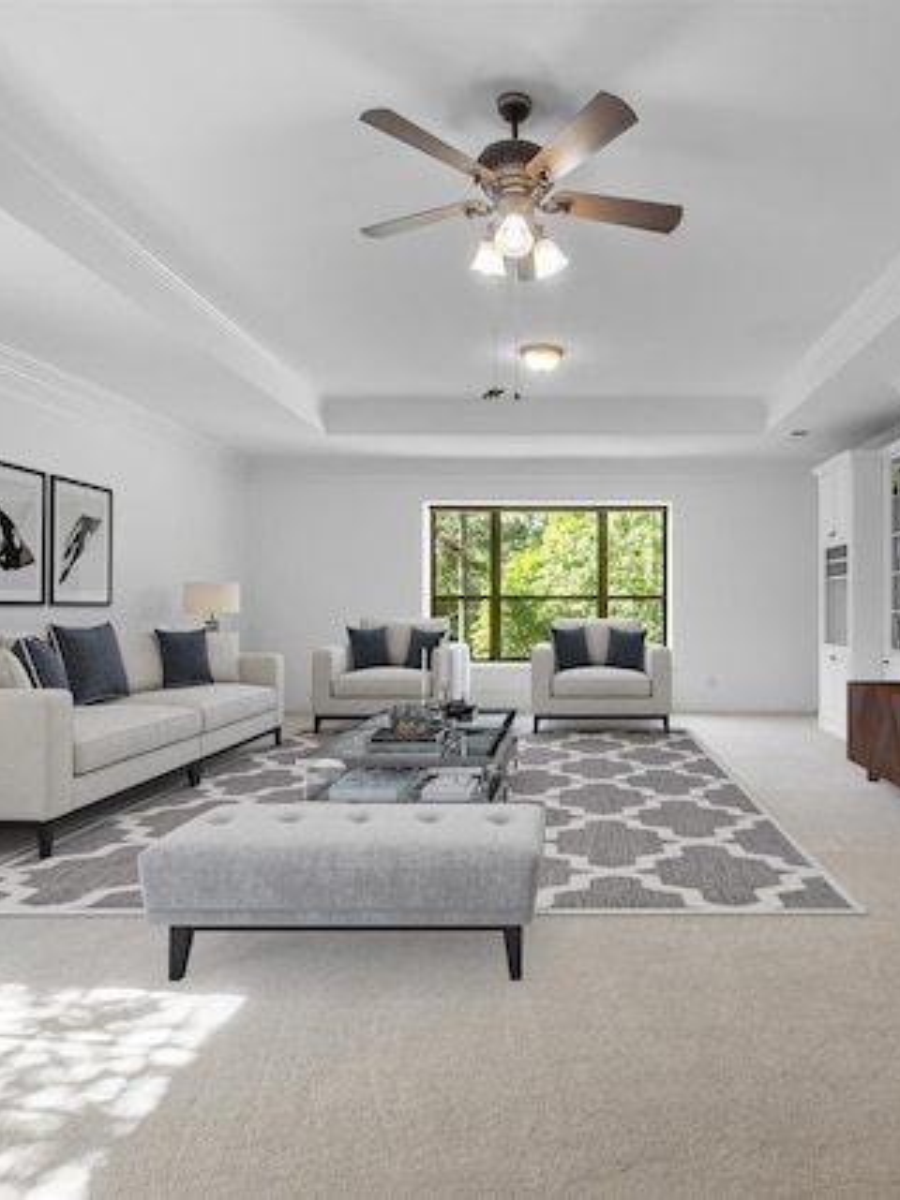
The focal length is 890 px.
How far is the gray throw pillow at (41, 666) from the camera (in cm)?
454.3
